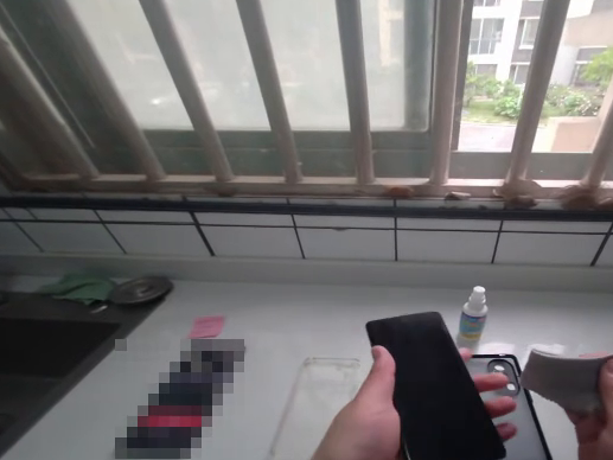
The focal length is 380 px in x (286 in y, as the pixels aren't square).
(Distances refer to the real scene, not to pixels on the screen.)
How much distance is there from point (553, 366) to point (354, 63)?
0.44m

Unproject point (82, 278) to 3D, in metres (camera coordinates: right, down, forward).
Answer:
(-0.343, 0.109, 0.704)

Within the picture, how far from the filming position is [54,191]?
689mm

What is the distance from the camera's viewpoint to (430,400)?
265 millimetres

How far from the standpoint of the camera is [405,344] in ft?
1.04

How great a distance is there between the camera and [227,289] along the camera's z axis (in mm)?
679

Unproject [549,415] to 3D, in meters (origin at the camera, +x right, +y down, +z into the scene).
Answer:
(0.254, 0.263, 0.333)

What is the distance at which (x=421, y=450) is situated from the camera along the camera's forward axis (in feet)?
0.79

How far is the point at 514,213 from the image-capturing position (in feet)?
1.57

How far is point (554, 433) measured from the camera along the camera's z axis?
310mm

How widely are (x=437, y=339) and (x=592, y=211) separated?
33.8cm

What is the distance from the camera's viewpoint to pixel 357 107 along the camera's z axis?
468 mm

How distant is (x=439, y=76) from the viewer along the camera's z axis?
0.43 meters

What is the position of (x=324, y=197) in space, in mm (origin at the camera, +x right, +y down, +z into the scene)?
(29, -60, 553)

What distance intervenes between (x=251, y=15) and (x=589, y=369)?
54.8cm

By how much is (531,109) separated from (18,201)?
762 millimetres
